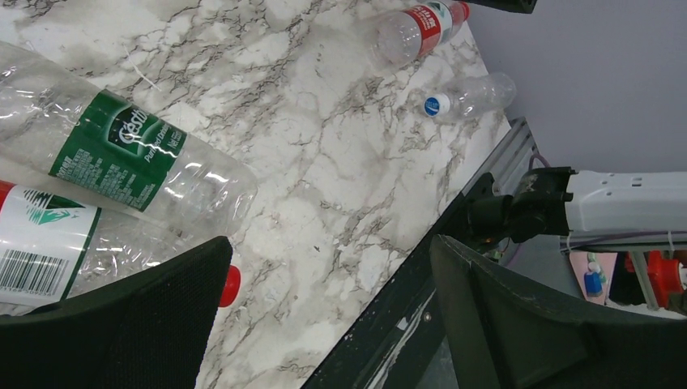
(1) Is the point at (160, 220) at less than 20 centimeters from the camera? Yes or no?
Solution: No
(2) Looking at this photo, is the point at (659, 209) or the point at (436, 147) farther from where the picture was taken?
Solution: The point at (436, 147)
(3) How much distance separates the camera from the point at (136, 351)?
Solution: 8.0 centimeters
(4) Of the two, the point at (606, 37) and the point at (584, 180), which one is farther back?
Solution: The point at (606, 37)
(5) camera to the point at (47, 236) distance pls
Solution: 18.2 centimeters
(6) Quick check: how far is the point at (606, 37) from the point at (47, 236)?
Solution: 75.6 centimeters
